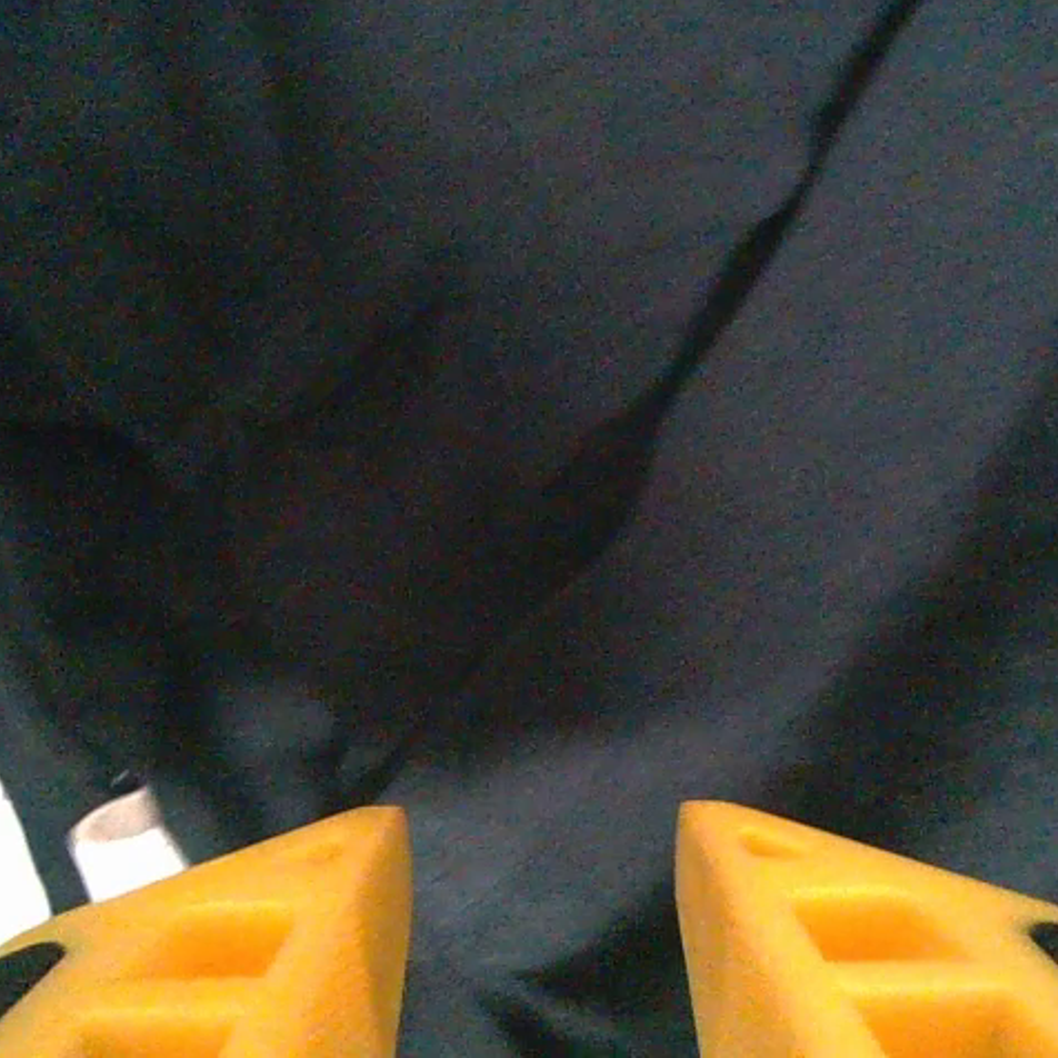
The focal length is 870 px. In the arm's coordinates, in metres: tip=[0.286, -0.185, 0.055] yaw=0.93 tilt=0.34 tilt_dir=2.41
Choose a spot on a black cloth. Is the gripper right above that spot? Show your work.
Black cloth: at (236, 314)
Spot straight below the gripper: (533, 721)
Gap right in the picture: about -0.041 m
Gap up in the picture: about 0.062 m
Picture right, in the arm's axes = (cos(yaw), sin(yaw)) = (cos(0.93), sin(0.93)) = (0.598, 0.802)
Picture up, in the arm's axes = (-sin(yaw), cos(yaw)) = (-0.802, 0.598)
Move = gap right * picture right + gap up * picture up = -0.041 * (0.598, 0.802) + 0.062 * (-0.802, 0.598) = (-0.074, 0.004) m
Target = tip + move = (0.286, -0.185) + (-0.074, 0.004) = (0.212, -0.181) m
Distance to move = sqrt((-0.074)^2 + 0.004^2) = 0.074 m
Lined up (within 0.02 m)? 0.074 >= 0.02, so no
